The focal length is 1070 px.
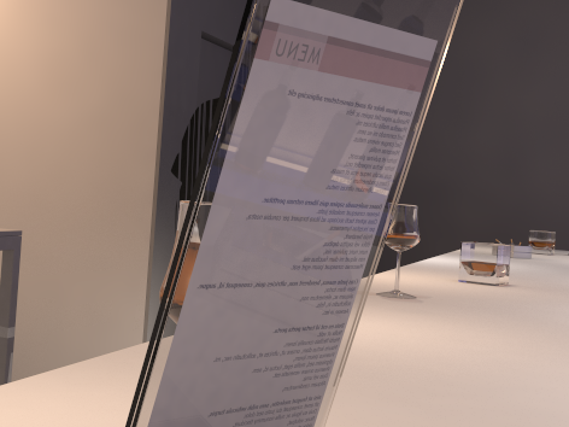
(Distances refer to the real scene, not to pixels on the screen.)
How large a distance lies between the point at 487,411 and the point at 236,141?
684 mm

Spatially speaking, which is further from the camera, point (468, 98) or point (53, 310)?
point (468, 98)

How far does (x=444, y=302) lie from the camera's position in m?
2.28

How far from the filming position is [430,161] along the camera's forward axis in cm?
675

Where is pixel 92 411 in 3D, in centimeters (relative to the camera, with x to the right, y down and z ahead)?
(-17, 18, 95)

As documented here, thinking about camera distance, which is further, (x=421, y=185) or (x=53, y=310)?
(x=421, y=185)

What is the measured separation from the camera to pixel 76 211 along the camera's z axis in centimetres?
521

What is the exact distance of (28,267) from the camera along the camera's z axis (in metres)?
5.28

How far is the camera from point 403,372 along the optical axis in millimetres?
1324

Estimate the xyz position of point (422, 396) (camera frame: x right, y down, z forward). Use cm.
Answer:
(15, 19, 117)

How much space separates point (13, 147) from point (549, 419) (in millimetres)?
4522

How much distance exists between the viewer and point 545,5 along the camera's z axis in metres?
6.57

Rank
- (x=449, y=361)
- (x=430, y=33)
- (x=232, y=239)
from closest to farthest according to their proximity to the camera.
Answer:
(x=232, y=239)
(x=430, y=33)
(x=449, y=361)

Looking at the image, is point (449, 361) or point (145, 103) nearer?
point (449, 361)

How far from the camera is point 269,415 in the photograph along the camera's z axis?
62 centimetres

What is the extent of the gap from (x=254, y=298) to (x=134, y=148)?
4618mm

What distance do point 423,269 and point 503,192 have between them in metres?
3.49

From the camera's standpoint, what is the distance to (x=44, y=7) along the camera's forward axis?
17.2 ft

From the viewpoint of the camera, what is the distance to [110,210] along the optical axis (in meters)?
5.16

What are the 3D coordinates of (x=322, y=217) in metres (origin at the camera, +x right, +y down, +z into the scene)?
(0.02, 0.00, 0.59)

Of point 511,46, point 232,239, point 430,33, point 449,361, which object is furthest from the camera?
point 511,46

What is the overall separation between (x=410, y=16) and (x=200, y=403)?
0.24 meters

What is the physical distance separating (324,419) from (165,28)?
456cm
